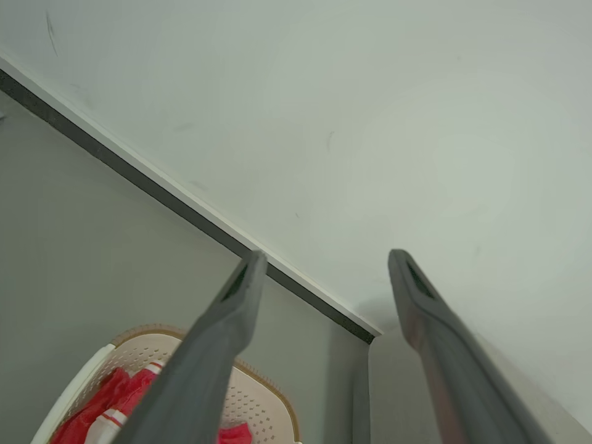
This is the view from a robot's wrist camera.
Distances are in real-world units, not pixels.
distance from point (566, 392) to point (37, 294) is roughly 150.7 cm
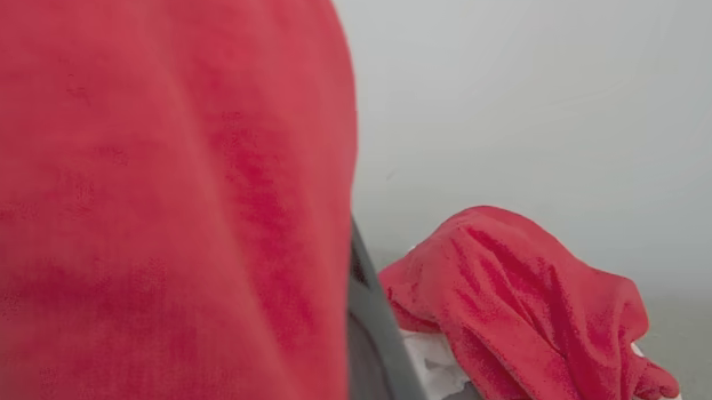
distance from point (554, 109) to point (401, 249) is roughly 22.5 cm
